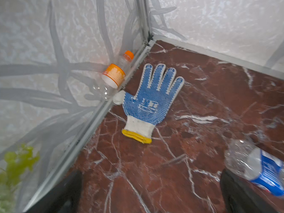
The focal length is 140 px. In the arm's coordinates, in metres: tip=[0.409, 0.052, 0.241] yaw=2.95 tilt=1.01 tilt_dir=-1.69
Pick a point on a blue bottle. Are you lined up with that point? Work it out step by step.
Blue bottle: pixel (266, 174)
Where the gripper would land if it went straight down: (161, 185)
Offset right in the picture ≈ 0.177 m
Offset up in the picture ≈ 0.013 m
Picture right, in the arm's axes = (cos(yaw), sin(yaw)) = (cos(2.95), sin(2.95)) = (-0.982, 0.190)
Picture up, in the arm's axes = (-sin(yaw), cos(yaw)) = (-0.190, -0.982)
Move = offset right · picture right + offset up · picture up = 0.177 · (-0.982, 0.190) + 0.013 · (-0.190, -0.982) = (-0.176, 0.021) m
New position = tip + move = (0.409, 0.052) + (-0.176, 0.021) = (0.233, 0.073) m
Length of the move = √((-0.176)² + 0.021²) = 0.177 m
Lined up (within 0.02 m)? 0.177 ≥ 0.02, so no
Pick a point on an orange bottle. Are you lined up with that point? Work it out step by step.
Orange bottle: pixel (112, 75)
Where the gripper would land if it went straight down: (161, 185)
Offset right in the picture ≈ -0.122 m
Offset up in the picture ≈ 0.246 m
Picture right, in the arm's axes = (cos(yaw), sin(yaw)) = (cos(2.95), sin(2.95)) = (-0.982, 0.190)
Picture up, in the arm's axes = (-sin(yaw), cos(yaw)) = (-0.190, -0.982)
Move = offset right · picture right + offset up · picture up = -0.122 · (-0.982, 0.190) + 0.246 · (-0.190, -0.982) = (0.073, -0.265) m
New position = tip + move = (0.409, 0.052) + (0.073, -0.265) = (0.482, -0.213) m
Length of the move = √(0.073² + (-0.265)²) = 0.275 m
Lined up (within 0.02 m)? 0.275 ≥ 0.02, so no
